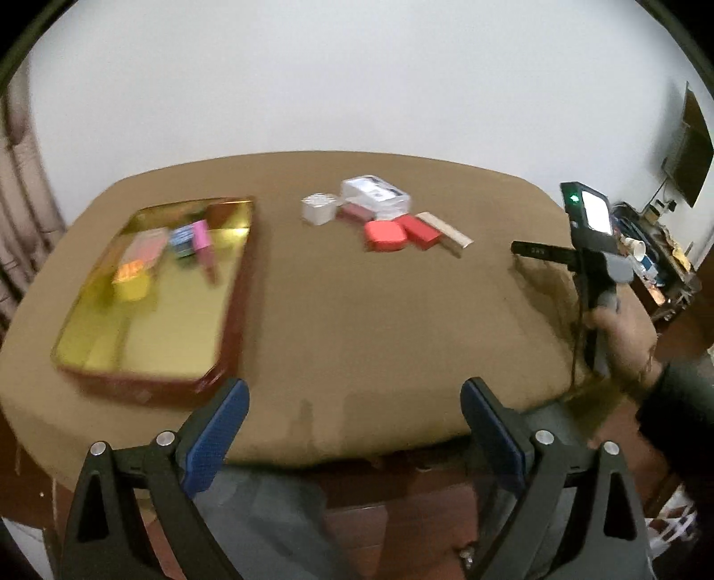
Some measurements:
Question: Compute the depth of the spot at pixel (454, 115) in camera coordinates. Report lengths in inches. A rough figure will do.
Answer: 20 inches or so.

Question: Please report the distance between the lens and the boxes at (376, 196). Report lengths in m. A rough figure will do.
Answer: I'd say 0.35 meters.

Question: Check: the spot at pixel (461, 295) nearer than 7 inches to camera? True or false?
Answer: false

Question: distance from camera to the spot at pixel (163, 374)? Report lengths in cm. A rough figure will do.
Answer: Somewhere near 20 centimeters.

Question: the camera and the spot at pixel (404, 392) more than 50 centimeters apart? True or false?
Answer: false

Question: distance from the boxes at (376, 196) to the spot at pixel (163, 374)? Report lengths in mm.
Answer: About 330 millimeters apart.

